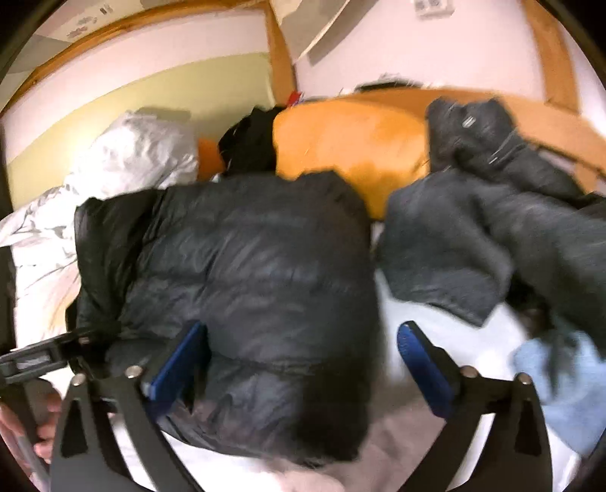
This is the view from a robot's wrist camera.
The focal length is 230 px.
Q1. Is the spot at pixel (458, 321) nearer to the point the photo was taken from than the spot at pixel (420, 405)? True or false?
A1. false

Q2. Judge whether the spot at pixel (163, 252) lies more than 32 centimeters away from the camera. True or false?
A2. false

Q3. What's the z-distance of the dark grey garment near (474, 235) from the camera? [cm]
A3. approximately 15.1 centimeters

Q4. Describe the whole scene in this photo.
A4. A gripper with two open jaws reaches over a pale, bed-like surface covered with clothes and soft items. A black quilted garment is in the middle, with an orange cushion-like item behind it and dark grey clothing on the right. Wooden trim and a pale wall are in the background.

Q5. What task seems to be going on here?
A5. Handling or folding clothes

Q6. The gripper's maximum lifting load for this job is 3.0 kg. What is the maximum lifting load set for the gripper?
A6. The maximum lifting load is 3.0 kg.

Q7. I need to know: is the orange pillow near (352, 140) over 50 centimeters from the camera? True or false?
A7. false

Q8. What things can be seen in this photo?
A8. There is a black quilted garment, an orange cushion-like item, dark grey clothing, a light blue cloth, a shiny silvery-white item, wooden trim and a gripper.

